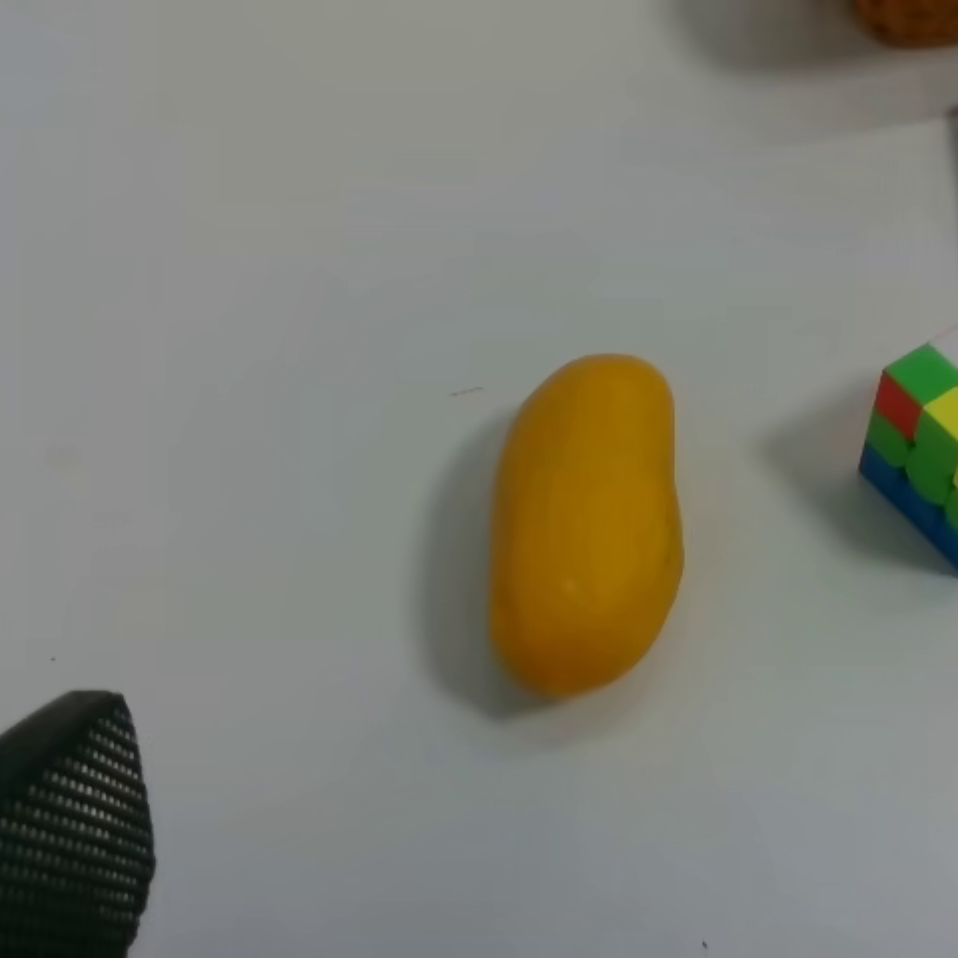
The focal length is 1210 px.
Question: How far is the mango from where the picture was taken?
a. 12.2 inches
b. 23.3 inches
Answer: a.

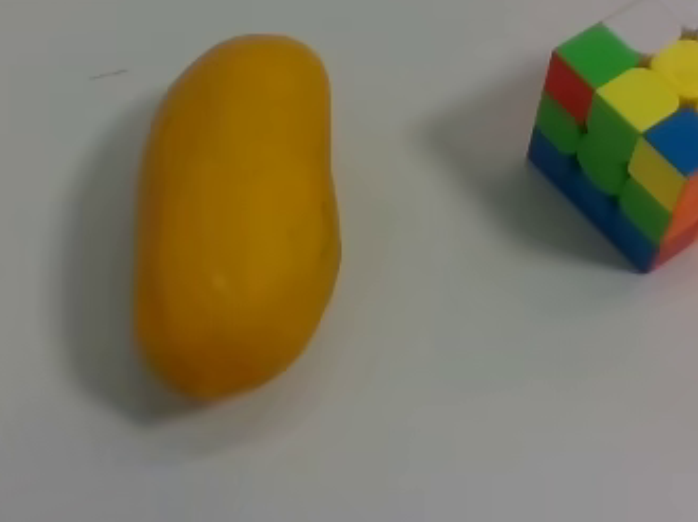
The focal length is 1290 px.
Question: How far is the mango @ (x=232, y=215) from where the picture was taken?
a. 21.7 inches
b. 41.8 inches
c. 80.8 inches
d. 11.2 inches
Answer: d.

